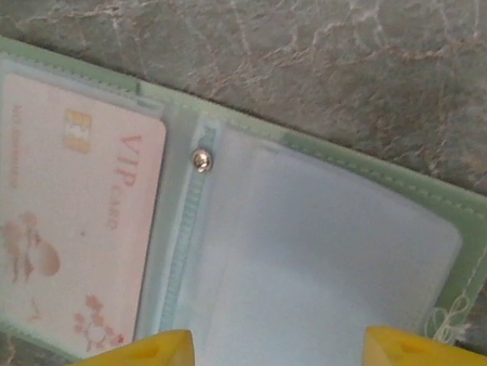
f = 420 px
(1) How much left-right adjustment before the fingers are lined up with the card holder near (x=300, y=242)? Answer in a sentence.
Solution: The TCP must translate sideways to align with the card holder near (x=300, y=242), by 0.3in right.
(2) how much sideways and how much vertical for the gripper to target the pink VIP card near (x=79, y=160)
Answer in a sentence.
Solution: Depth aside, aligning with the pink VIP card needs a move of 2.5in left and 0.8in up.
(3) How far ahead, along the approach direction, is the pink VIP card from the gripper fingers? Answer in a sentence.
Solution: The pink VIP card lies ahead of the gripper tips, along the gripper axis, by 2.2in.
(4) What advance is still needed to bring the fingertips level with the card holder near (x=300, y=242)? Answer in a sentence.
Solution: Moving straight along its axis, the tool tip reaches the level of the card holder near (x=300, y=242) after 1.3in.
